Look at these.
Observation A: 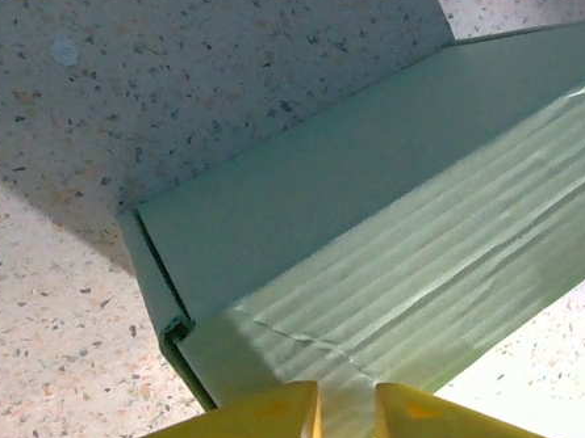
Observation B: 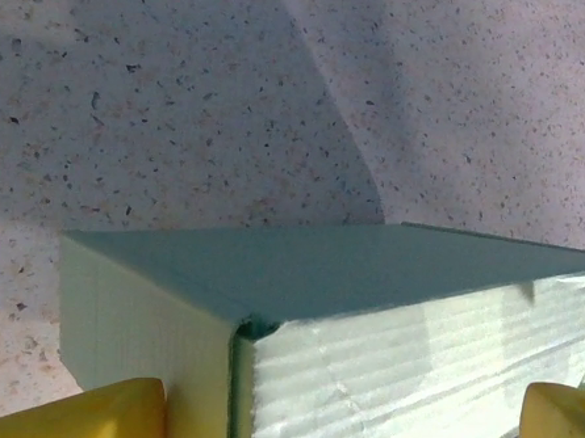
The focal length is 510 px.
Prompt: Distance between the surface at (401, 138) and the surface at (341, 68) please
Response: Looks like 0.046 m.

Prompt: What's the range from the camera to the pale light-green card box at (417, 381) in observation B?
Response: Roughly 0.098 m.

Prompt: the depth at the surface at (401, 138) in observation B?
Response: Its depth is about 0.255 m.

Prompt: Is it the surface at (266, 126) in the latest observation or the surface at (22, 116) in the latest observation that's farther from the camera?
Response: Probably the surface at (266, 126) in the latest observation.

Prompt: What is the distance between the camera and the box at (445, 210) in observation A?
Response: The depth is 0.098 m.

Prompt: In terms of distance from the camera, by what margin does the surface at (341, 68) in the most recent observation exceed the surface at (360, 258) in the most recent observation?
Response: Looks like 0.100 m.

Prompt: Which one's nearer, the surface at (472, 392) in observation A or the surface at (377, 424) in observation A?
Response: Looks like the surface at (377, 424) in observation A.

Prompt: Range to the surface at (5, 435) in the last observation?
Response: Maybe 0.074 m.

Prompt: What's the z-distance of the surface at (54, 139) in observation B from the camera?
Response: I'd say 0.180 m.

